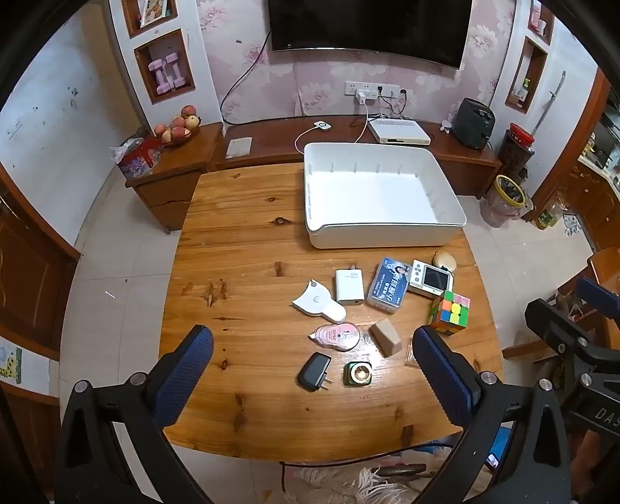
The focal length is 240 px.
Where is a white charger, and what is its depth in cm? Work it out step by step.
Pixel: (349, 286)
Endpoints: (349, 269), (350, 304)
Apparent span = √((350 − 349)² + (304 − 269)²) = 35 px
Physical span ≈ 5.9 cm
Distance = focal length × physical span / apparent span = 240 × 5.9 / 35 = 40.5 cm
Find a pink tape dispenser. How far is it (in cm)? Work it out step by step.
Pixel: (341, 336)
Endpoints: (314, 341), (360, 334)
Apparent span = √((360 − 314)² + (341 − 334)²) = 47 px
Physical span ≈ 7.3 cm
Distance = focal length × physical span / apparent span = 240 × 7.3 / 47 = 37.3 cm
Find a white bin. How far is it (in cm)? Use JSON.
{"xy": [369, 195], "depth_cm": 51.7}
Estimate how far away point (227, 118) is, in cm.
117.9
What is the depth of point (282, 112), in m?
1.203
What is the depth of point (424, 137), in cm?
107.0
